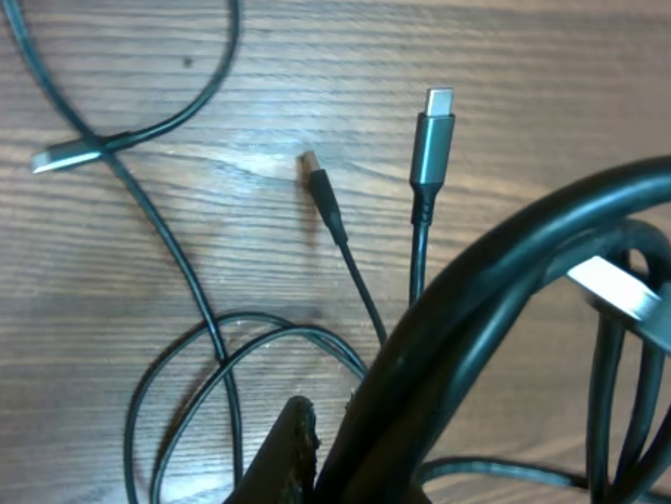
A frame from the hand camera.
### Can you tell me which is farther away, the spot at (547, 190) or the spot at (74, 355)?
The spot at (547, 190)

### Could you tell me how far apart the spot at (379, 95) and the spot at (73, 178) really are?
15.5 cm

### Between the spot at (547, 190) and the spot at (123, 113), what's the distance?
24.0 cm

### At what distance from the camera does the spot at (379, 95) appear?
25.6 cm

### Assess if the spot at (280, 304) is at a larger distance from the camera than the spot at (73, 178).
Yes

### Work out how far the spot at (123, 113) is from the camera's viewpoint.
21.9 cm

### Estimate the camera's range to the spot at (296, 215).
24.7 cm

